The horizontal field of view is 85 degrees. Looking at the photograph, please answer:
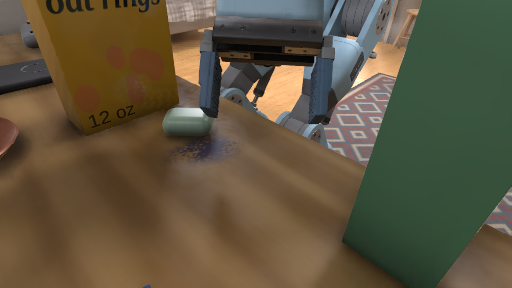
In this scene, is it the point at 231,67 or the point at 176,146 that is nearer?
the point at 176,146

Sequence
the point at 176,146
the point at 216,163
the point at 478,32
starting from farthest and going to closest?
the point at 176,146 > the point at 216,163 > the point at 478,32

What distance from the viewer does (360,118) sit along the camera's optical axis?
6.318 feet

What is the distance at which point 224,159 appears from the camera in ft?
0.919

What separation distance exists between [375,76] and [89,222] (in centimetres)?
279.9

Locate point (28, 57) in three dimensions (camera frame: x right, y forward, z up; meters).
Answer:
(-0.417, 0.509, 0.159)

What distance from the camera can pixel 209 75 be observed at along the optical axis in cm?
24.4

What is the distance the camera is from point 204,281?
0.176 metres

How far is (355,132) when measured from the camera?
1.770 meters

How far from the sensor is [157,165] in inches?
10.58

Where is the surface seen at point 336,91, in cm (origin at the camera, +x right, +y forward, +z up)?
(23.7, 81.7, 15.4)

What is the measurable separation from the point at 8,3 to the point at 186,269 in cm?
80.4

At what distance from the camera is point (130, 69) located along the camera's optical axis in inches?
12.19

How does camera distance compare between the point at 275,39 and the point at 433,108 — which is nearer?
the point at 433,108

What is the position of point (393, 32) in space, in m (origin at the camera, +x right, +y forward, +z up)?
(1.760, 3.559, 1.427)

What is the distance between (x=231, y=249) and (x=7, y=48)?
2.118 feet

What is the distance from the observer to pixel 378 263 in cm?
18.7

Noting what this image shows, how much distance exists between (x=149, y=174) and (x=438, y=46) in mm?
235

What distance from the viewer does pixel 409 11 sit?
3011 mm

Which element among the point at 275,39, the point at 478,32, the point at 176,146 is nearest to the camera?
the point at 478,32

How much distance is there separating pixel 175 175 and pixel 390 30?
4.023 m

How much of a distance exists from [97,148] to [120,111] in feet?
0.178

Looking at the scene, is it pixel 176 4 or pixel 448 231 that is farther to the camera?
pixel 176 4
